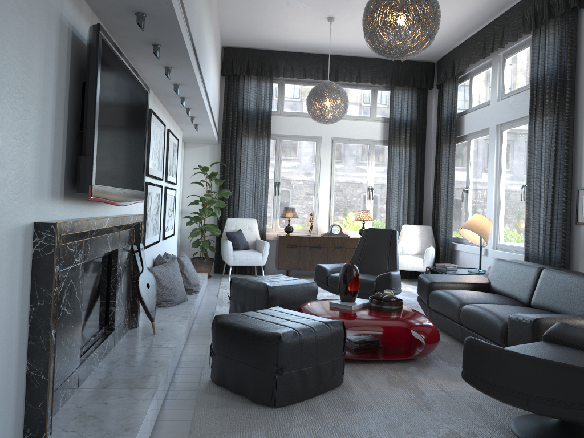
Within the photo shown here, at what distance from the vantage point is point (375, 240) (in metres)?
5.40

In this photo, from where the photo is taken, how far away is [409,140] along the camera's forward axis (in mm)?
7604

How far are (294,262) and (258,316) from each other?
4.14 m

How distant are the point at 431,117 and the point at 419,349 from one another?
16.3ft

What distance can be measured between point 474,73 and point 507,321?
171 inches

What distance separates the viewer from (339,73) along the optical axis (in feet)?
24.4

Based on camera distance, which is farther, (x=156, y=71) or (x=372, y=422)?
(x=156, y=71)

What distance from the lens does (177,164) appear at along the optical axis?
5897 millimetres

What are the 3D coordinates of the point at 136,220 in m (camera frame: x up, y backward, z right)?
(-0.14, -3.22, -0.99)

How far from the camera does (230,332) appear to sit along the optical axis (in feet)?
8.99

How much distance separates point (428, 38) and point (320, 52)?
4386 millimetres

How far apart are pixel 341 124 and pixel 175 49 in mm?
4934

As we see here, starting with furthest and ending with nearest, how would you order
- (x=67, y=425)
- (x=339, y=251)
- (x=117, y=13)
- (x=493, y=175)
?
(x=339, y=251), (x=493, y=175), (x=117, y=13), (x=67, y=425)

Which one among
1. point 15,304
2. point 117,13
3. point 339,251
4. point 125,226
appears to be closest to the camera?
point 15,304

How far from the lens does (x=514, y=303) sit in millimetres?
3943

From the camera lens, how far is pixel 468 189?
22.0 feet

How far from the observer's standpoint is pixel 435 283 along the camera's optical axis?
4.46 meters

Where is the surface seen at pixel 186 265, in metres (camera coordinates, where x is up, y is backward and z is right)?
(-0.63, -4.75, -1.00)

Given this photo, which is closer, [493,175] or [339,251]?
[493,175]

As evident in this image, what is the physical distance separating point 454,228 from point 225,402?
5.33 meters

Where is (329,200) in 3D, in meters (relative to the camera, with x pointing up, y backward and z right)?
(-0.03, -7.61, 0.57)

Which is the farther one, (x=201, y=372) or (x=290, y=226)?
(x=290, y=226)

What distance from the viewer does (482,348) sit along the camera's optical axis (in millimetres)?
2232
